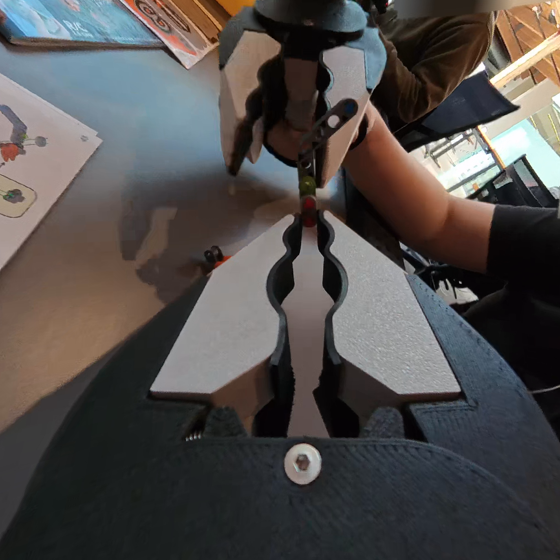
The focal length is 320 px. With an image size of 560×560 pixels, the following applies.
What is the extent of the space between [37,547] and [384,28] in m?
1.346

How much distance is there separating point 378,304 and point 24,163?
0.566 ft

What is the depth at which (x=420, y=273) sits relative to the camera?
1.819 m

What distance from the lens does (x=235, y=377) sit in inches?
2.80

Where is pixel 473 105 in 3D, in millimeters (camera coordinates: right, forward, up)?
(719, 1037, 648)

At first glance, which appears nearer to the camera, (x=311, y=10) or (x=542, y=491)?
(x=542, y=491)

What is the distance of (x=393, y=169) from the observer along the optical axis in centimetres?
34.1

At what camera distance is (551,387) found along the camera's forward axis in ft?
0.974

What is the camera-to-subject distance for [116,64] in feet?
0.710

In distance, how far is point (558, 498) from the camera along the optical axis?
49 mm

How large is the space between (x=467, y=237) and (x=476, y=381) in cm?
37.5

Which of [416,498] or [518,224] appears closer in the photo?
[416,498]

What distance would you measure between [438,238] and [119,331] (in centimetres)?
37.4

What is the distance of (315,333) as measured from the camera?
252 millimetres

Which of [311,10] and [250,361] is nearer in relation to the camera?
[250,361]

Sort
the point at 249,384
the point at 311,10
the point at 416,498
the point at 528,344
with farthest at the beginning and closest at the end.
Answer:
the point at 528,344, the point at 311,10, the point at 249,384, the point at 416,498

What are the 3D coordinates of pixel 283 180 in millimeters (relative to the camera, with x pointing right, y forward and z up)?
(4, 308, 101)

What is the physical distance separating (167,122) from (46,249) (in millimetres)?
130

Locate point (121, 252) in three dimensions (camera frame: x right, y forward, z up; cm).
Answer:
(-8.1, 17.2, 1.5)

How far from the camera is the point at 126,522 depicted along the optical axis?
0.051 meters

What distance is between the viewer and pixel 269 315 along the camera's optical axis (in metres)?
0.085

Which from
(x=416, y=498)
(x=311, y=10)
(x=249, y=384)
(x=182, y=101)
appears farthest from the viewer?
(x=182, y=101)

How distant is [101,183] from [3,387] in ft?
0.339
